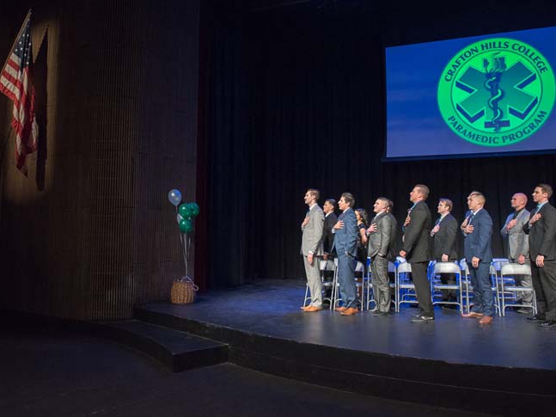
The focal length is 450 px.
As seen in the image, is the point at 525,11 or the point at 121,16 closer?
the point at 121,16

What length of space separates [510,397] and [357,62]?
25.1ft

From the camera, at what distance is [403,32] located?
8790mm

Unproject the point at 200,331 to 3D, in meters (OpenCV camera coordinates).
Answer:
(-0.79, 1.26, 4.63)

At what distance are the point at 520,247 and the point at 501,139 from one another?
7.79 feet

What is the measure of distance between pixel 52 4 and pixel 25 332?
458cm

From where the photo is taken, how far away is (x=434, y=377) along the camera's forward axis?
309cm

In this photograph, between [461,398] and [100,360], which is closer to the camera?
[461,398]

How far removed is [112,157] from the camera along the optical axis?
588 centimetres

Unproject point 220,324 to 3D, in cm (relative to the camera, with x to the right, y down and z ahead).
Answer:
(-57, 116, 449)

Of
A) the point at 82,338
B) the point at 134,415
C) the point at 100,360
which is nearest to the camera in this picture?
the point at 134,415

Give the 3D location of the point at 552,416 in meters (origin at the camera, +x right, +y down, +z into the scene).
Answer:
(1.74, 1.32, 2.83)

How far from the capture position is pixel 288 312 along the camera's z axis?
17.2 feet

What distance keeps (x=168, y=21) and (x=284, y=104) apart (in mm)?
3904

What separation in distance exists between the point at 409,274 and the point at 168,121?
439 cm

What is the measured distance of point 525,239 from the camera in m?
5.75

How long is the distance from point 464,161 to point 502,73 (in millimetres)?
1667

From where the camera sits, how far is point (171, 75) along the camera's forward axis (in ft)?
21.3

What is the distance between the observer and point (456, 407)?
3016 mm

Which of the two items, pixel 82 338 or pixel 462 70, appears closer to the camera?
pixel 82 338

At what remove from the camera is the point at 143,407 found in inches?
122

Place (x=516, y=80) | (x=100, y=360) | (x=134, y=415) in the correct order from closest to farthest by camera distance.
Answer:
(x=134, y=415), (x=100, y=360), (x=516, y=80)

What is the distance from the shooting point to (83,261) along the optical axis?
19.1 ft
